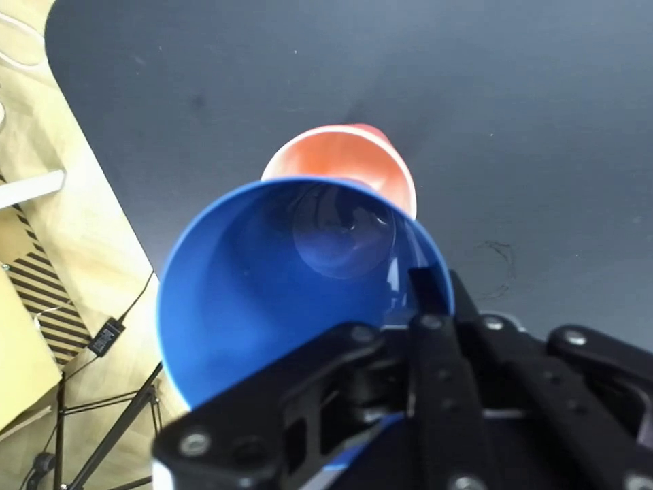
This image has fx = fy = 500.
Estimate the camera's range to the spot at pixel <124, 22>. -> 0.426m.
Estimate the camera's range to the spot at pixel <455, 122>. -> 0.409m.
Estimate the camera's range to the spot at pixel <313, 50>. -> 0.408m.
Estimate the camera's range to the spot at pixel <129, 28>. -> 0.426m.
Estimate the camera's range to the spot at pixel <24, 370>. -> 1.180m.
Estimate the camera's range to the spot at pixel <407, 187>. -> 0.279m.
